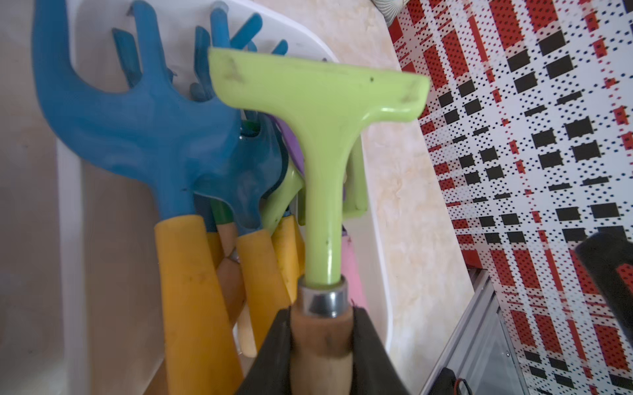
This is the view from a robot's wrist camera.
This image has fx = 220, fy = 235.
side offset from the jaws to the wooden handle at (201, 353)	left: 1.6 inches
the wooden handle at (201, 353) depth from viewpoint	3.1 inches
